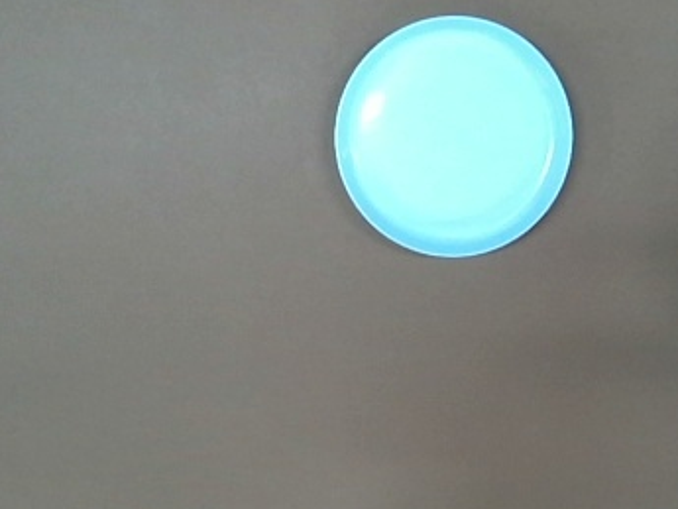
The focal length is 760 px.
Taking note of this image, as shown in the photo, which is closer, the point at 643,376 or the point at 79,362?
the point at 643,376

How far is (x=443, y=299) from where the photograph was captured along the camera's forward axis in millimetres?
632

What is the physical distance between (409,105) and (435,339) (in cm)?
19.3

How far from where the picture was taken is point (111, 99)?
649 millimetres

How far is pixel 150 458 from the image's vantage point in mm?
689

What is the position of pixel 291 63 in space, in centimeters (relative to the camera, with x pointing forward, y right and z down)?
(62.3, -3.6, -15.2)

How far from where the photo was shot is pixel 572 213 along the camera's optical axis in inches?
23.87

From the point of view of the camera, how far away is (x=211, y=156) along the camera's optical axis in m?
0.644

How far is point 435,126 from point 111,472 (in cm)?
41.6

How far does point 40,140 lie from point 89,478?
297 millimetres

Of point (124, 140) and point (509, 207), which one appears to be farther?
point (124, 140)

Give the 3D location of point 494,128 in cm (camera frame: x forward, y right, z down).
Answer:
(59.8, 12.3, -10.0)

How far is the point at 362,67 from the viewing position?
1.964 ft

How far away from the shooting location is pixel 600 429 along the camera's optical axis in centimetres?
62.7

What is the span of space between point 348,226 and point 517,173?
144 millimetres

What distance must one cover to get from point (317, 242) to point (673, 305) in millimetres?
300

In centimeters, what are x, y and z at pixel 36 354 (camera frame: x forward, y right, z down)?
(69.0, -26.0, 8.7)

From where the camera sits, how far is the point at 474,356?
24.98 inches

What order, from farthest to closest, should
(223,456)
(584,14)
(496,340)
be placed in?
1. (223,456)
2. (496,340)
3. (584,14)

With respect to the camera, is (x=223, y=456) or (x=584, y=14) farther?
(x=223, y=456)

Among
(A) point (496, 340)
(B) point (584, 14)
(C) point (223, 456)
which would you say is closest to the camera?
(B) point (584, 14)

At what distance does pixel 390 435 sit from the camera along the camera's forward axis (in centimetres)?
65.4

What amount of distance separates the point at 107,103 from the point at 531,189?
35.1cm
